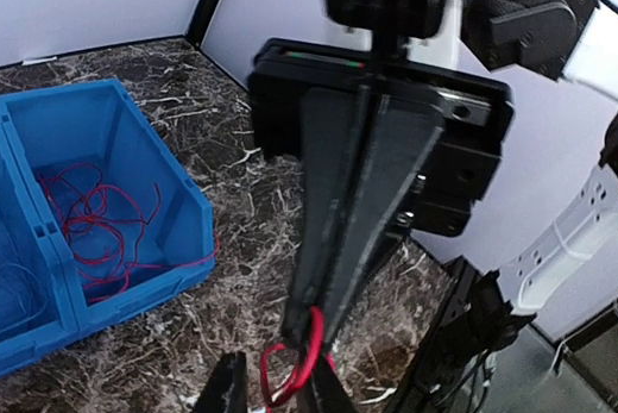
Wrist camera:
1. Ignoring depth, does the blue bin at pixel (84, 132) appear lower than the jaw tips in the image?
No.
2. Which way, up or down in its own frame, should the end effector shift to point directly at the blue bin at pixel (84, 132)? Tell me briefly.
Move the gripper down.
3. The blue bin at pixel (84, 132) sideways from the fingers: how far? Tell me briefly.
Around 0.222 m to the left.
